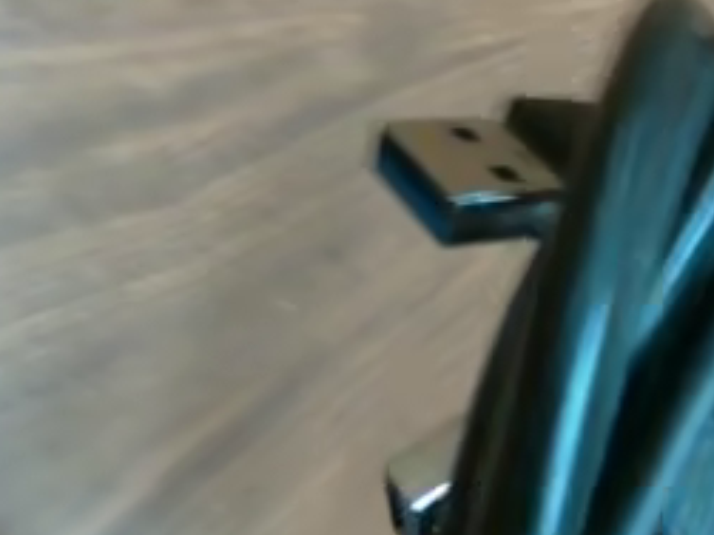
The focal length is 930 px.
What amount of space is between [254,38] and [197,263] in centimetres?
8.6

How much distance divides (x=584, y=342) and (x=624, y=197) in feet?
0.044

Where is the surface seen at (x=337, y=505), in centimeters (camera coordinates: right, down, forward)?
(-0.6, 9.3, 36.8)

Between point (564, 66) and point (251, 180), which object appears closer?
point (251, 180)

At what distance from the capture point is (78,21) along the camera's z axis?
11.80 inches

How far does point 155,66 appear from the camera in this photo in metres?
0.317

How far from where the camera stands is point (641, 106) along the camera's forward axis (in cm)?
8.0

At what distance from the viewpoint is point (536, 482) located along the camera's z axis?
6.9 cm

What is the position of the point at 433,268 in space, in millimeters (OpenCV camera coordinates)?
(36, 1, 411)

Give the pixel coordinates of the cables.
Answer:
[595,331]

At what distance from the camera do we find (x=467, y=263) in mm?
429

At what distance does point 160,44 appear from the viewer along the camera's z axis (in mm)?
319

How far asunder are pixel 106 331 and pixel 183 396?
0.036 m

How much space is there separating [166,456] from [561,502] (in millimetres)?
263

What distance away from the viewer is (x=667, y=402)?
0.248ft

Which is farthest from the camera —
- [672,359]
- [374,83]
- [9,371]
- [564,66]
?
[564,66]

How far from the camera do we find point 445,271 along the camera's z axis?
1.370 ft

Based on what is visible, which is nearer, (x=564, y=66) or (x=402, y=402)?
(x=402, y=402)

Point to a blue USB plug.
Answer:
(467,172)
